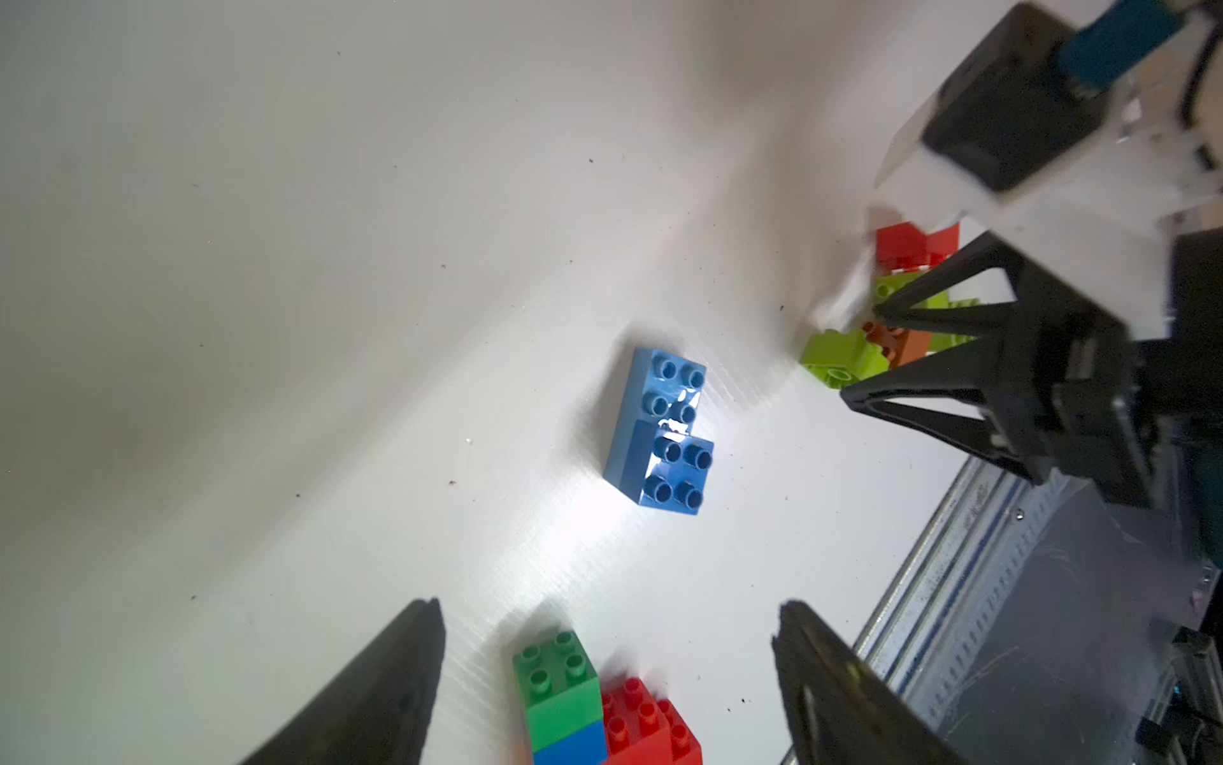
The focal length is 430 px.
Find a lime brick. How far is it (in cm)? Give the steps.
Location: (558, 681)
Opposite edges: (521, 698), (598, 681)
Size in pixels = sqrt((598 - 521)**2 + (698 - 681)**2) = 79 px
Real size ~ 3.2 cm
Distance = focal length * real size / size in pixels = 430 * 3.2 / 79 = 17.4 cm
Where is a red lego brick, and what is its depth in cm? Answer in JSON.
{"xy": [639, 728], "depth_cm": 20.0}
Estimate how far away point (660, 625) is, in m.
0.23
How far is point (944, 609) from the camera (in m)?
0.33
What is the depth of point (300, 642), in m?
0.16
